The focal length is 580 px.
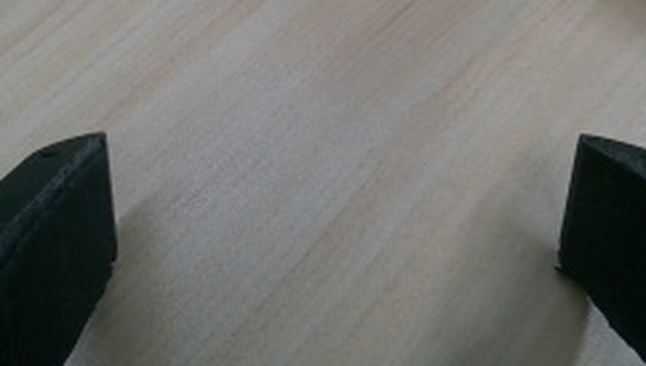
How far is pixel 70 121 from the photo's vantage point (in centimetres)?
11.4

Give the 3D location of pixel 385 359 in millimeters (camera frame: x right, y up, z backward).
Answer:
(10, -29, -101)

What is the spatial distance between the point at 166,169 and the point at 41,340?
4.9 cm

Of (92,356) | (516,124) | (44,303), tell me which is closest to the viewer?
(44,303)

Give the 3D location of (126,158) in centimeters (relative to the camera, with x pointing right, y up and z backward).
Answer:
(-3.9, 0.5, -11.2)

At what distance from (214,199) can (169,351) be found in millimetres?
28

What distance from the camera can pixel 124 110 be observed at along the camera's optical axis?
11.6 cm

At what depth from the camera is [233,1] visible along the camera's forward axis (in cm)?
12.8

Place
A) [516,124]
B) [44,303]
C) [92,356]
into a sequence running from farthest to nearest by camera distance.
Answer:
[516,124] → [92,356] → [44,303]

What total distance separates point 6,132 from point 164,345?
0.054 m

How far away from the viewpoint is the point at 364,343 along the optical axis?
0.101 metres

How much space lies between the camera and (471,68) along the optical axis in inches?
4.87

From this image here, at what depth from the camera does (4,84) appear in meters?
0.117

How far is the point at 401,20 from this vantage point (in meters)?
0.128

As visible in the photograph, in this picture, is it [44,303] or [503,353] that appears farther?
[503,353]

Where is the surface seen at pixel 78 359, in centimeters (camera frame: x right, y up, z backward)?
(-4.1, -2.9, -9.8)

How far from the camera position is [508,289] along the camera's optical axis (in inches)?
4.18

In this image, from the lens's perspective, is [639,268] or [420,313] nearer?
[639,268]

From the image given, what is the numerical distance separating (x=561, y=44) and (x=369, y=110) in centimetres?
4.6

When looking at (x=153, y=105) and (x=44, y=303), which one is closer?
(x=44, y=303)

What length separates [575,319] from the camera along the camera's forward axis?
105mm
